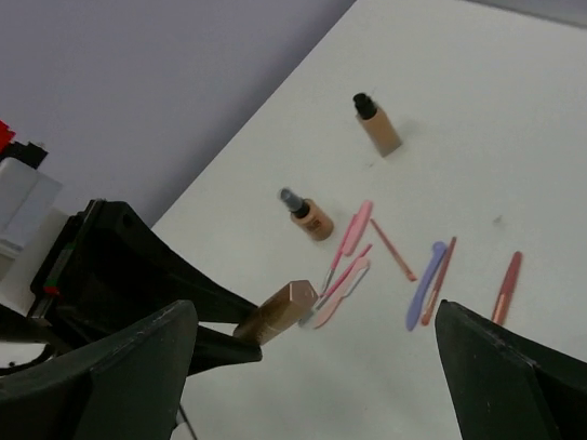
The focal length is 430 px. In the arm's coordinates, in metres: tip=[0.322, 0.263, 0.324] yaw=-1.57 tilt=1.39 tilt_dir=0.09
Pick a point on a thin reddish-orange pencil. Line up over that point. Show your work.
Thin reddish-orange pencil: pixel (427, 317)
Going straight down, the gripper lands at: (471, 419)
Gap right in the picture ~ -0.027 m
Gap up in the picture ~ 0.104 m
Picture right, in the arm's axes = (cos(yaw), sin(yaw)) = (cos(-1.57), sin(-1.57)) = (0.001, -1.000)
Picture up, in the arm's axes = (-sin(yaw), cos(yaw)) = (1.000, 0.001)
Move = gap right * picture right + gap up * picture up = -0.027 * (0.001, -1.000) + 0.104 * (1.000, 0.001) = (0.104, 0.027) m
New position = tip + move = (0.322, 0.263) + (0.104, 0.027) = (0.426, 0.290) m
Length of the move = sqrt(0.104**2 + 0.027**2) = 0.107 m
Lined up before moving (within 0.02 m)? 0.107 >= 0.02, so no
